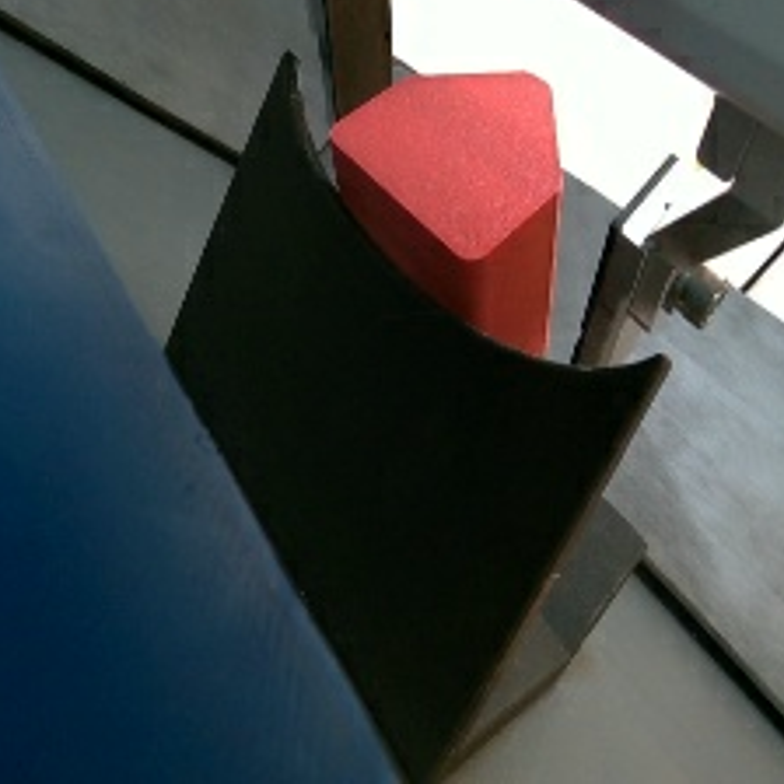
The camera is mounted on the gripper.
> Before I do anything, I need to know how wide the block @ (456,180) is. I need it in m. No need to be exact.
0.05 meters
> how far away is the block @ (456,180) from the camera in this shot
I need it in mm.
125 millimeters
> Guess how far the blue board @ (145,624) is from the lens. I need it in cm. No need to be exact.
9 centimeters
